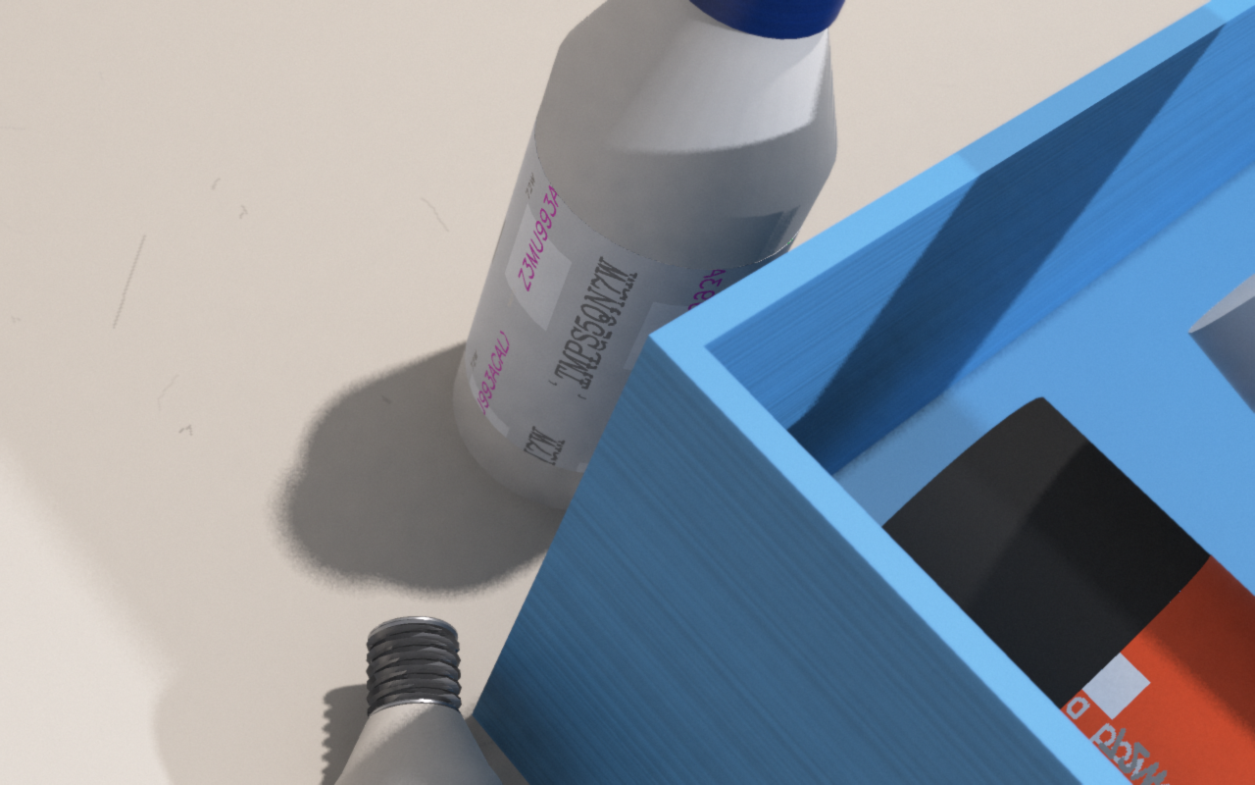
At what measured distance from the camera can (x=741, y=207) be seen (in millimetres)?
244

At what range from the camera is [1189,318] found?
0.403 metres

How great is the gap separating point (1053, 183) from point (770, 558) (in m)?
0.114

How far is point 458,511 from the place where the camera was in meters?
0.309

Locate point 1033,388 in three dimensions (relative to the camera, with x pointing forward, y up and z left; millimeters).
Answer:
(371, 1, -101)

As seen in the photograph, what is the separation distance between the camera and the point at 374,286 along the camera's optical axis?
33.7 cm

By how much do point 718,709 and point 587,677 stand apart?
0.032 meters

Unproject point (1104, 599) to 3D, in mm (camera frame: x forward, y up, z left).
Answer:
(241, -33, -77)

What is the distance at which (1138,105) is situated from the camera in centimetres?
27.2

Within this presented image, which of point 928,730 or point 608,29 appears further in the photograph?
point 608,29

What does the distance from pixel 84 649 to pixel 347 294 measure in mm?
100

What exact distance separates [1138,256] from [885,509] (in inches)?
5.10

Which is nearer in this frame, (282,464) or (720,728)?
(720,728)

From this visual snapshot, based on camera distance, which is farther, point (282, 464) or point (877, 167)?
point (877, 167)

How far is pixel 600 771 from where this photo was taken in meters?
0.255

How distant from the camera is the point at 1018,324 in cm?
36.5

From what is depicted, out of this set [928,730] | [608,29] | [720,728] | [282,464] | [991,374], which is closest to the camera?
[928,730]

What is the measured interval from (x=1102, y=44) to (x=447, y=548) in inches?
11.40

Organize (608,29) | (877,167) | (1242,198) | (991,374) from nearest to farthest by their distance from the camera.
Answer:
(608,29), (991,374), (877,167), (1242,198)

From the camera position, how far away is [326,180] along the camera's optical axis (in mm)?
351

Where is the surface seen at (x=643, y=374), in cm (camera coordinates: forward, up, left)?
(19.5, 0.2, -0.2)

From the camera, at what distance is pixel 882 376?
0.960 feet

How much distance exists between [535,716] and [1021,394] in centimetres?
16.5
